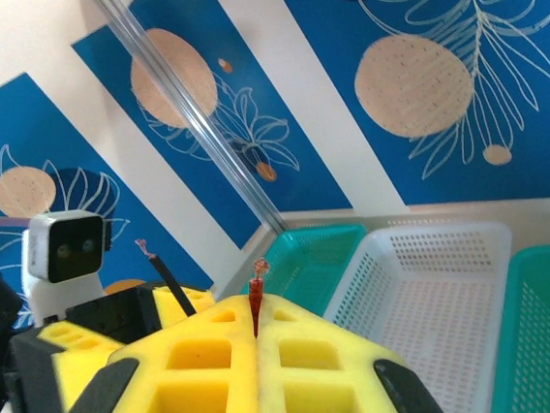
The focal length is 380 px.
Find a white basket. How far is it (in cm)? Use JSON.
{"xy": [419, 291], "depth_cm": 70.2}
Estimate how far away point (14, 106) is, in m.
0.721
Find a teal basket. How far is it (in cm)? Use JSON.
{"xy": [529, 366], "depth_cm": 44.7}
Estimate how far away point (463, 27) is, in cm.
46.4
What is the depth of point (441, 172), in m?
0.627
